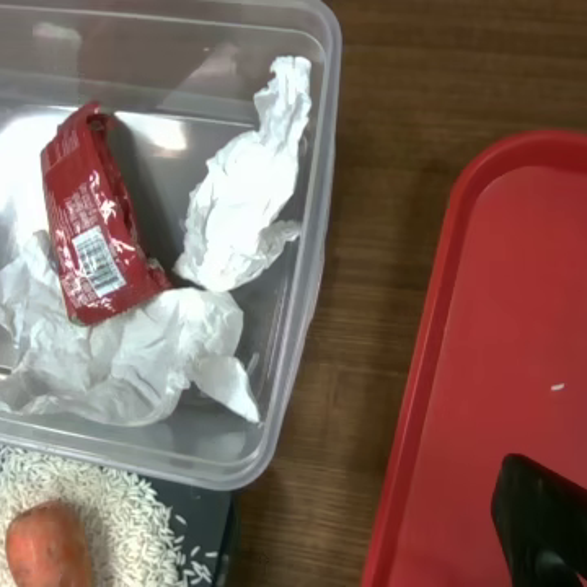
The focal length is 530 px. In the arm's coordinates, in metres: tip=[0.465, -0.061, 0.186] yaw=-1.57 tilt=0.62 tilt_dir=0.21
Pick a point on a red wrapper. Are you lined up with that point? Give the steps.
Red wrapper: pixel (113, 279)
Going straight down, the gripper lands at: (275, 431)
Gap right in the picture ≈ -0.086 m
Gap up in the picture ≈ 0.065 m
Picture right, in the arm's axes = (cos(yaw), sin(yaw)) = (cos(-1.57), sin(-1.57)) = (0.001, -1.000)
Picture up, in the arm's axes = (-sin(yaw), cos(yaw)) = (1.000, 0.001)
Move = gap right × picture right + gap up × picture up = -0.086 × (0.001, -1.000) + 0.065 × (1.000, 0.001) = (0.065, 0.086) m
Target = tip + move = (0.465, -0.061) + (0.065, 0.086) = (0.530, 0.025) m
Length of the move = √(0.065² + 0.086²) = 0.108 m
Lined up (within 0.02 m)? 0.108 ≥ 0.02, so no
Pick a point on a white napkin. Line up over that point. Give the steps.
White napkin: pixel (232, 238)
Going straight down, the gripper lands at: (275, 431)
Gap right in the picture ≈ -0.026 m
Gap up in the picture ≈ 0.083 m
Picture right, in the arm's axes = (cos(yaw), sin(yaw)) = (cos(-1.57), sin(-1.57)) = (0.001, -1.000)
Picture up, in the arm's axes = (-sin(yaw), cos(yaw)) = (1.000, 0.001)
Move = gap right × picture right + gap up × picture up = -0.026 × (0.001, -1.000) + 0.083 × (1.000, 0.001) = (0.083, 0.026) m
Target = tip + move = (0.465, -0.061) + (0.083, 0.026) = (0.548, -0.035) m
Length of the move = √(0.083² + 0.026²) = 0.087 m
Lined up before moving (within 0.02 m)? 0.087 ≥ 0.02, so no
